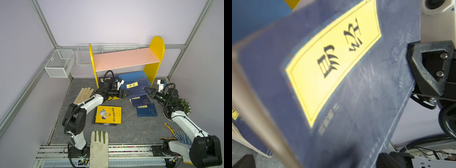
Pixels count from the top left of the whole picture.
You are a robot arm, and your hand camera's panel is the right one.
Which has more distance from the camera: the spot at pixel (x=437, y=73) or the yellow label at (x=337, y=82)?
The spot at pixel (x=437, y=73)
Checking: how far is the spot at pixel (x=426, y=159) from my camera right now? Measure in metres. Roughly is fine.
About 0.44 metres
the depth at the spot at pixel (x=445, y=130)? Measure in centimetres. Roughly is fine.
About 30 centimetres
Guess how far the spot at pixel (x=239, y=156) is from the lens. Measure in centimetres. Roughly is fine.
About 20 centimetres
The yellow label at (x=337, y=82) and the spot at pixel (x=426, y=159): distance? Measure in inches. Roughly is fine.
About 18 inches
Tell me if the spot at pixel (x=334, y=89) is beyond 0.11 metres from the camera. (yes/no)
No
